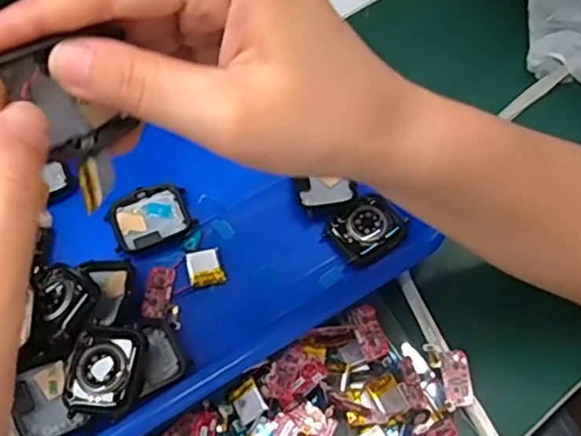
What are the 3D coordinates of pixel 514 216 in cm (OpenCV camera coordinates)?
(9.2, -0.1, 25.2)

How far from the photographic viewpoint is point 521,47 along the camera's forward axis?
44.0cm

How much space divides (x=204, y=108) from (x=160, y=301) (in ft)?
0.639

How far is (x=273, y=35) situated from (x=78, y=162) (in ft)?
0.251

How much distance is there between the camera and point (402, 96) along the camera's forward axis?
0.203 meters

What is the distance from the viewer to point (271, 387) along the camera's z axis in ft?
1.059

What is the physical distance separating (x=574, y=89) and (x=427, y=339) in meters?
0.208

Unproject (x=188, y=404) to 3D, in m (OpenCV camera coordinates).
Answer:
(-0.052, 0.095, 0.318)

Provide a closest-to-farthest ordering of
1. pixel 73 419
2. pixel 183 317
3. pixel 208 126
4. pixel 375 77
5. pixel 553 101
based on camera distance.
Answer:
pixel 208 126 → pixel 375 77 → pixel 73 419 → pixel 183 317 → pixel 553 101

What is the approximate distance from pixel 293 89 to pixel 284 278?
194 mm

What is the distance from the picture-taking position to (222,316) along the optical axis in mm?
346

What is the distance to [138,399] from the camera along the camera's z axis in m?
0.307

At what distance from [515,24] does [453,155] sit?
27.7 centimetres

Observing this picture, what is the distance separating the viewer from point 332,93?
0.604 ft

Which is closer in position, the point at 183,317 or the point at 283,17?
the point at 283,17

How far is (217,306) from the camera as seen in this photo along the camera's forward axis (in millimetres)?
348

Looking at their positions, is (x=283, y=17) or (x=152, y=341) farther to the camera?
(x=152, y=341)

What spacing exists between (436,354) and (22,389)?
0.703 feet

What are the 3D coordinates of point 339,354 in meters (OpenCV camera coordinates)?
(0.027, 0.076, 0.344)

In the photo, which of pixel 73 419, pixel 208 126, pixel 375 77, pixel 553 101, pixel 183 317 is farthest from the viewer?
pixel 553 101

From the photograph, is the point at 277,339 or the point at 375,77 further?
the point at 277,339

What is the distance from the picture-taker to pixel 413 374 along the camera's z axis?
1.081ft

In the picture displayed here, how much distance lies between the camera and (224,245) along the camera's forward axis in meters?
0.362
